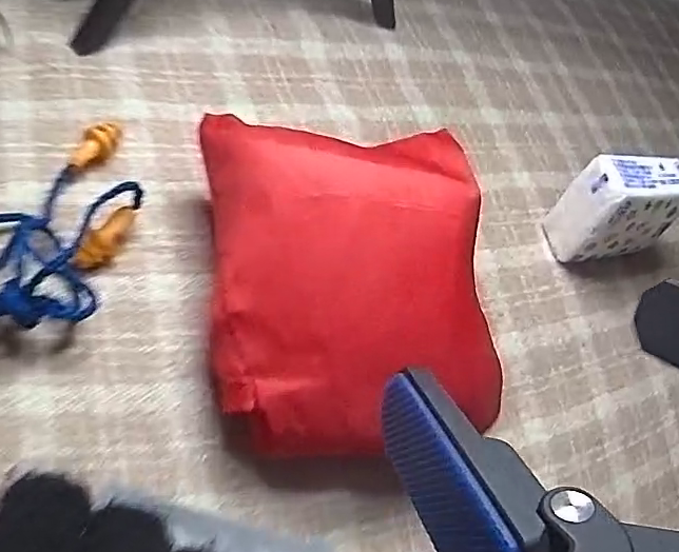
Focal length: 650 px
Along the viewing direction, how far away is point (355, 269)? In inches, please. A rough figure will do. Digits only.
8
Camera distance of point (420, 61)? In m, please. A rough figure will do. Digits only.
0.34
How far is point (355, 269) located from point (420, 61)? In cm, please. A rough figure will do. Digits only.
18
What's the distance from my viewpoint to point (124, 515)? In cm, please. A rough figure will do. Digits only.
18
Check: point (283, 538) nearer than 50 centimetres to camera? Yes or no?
yes
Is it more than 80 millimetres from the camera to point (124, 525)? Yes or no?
yes
